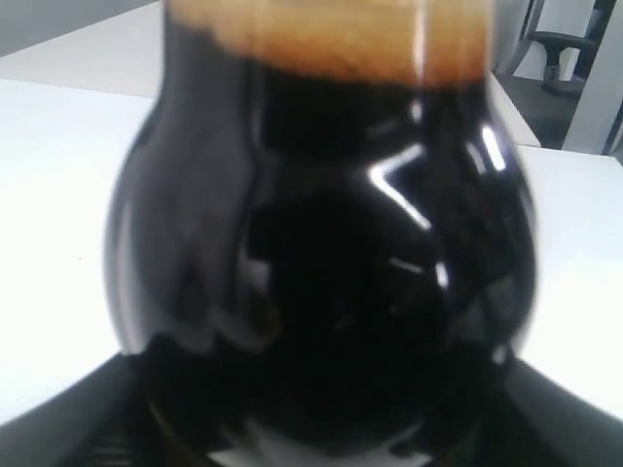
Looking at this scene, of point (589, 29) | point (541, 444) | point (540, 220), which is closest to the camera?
point (541, 444)

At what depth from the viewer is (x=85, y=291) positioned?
0.915 ft

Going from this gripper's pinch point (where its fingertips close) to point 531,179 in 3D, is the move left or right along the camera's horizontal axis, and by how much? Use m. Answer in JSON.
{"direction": "right", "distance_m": 0.191}

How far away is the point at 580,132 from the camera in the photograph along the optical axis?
3.588 ft

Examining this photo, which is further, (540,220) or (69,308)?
(540,220)

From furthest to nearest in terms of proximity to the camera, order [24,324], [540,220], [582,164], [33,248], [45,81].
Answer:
[45,81] → [582,164] → [540,220] → [33,248] → [24,324]

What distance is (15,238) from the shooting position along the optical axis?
0.315 metres

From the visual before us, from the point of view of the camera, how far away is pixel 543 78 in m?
1.729

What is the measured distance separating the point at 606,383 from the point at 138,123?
42.8cm

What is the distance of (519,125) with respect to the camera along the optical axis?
0.540m

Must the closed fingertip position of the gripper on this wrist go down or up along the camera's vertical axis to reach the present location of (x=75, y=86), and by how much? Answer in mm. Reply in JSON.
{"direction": "up", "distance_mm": 178}

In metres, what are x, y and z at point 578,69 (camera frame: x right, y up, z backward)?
(0.953, 0.506, -1.718)

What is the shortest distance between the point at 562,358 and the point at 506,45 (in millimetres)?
1943

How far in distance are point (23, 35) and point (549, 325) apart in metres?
1.158

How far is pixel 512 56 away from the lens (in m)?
1.856

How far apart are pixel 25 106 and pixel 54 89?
0.050m

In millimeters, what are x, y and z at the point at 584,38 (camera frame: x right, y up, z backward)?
(956, 605, -1686)

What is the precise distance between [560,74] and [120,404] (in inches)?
77.79

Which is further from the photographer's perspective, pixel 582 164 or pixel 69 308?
pixel 582 164

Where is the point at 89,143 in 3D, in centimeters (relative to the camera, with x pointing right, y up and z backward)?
(-19.7, 6.1, -43.1)

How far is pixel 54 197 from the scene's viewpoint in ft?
1.171

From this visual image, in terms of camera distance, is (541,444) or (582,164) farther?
(582,164)

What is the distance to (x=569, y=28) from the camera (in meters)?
1.752

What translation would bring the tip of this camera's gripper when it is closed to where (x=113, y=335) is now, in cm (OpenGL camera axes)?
(-10.5, -3.3, -13.4)

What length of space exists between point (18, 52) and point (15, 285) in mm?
525

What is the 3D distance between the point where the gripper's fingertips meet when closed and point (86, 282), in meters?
0.213

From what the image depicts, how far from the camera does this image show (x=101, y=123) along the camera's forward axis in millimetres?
467
